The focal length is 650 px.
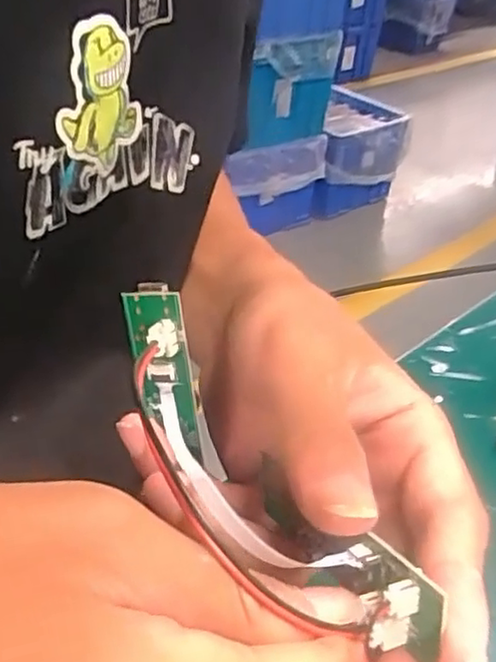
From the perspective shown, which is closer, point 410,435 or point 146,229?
point 410,435

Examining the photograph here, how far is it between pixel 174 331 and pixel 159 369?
0.53 inches

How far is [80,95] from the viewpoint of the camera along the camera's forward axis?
0.239 m

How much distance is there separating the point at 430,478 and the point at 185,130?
0.589 ft

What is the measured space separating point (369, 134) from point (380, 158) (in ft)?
0.310

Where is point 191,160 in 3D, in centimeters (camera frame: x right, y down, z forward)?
(-2.3, -6.4, 28.1)

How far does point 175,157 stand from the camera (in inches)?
11.12

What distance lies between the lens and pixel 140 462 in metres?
0.181

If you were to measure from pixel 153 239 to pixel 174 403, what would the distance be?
0.109 metres

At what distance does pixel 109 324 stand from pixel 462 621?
0.207 m

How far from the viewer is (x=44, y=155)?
0.238 meters

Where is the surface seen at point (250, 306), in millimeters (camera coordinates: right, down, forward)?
(1, -6, 210)

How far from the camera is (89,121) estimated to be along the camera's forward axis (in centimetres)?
24.7

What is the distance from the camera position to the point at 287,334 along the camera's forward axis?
0.184 meters

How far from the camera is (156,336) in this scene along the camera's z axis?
0.186 m

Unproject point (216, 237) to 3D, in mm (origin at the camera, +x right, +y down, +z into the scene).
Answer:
(-13, -37, 293)

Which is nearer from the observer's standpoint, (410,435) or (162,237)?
(410,435)

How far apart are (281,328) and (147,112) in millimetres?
134

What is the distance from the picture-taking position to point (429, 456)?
0.168m

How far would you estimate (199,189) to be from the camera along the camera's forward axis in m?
0.289
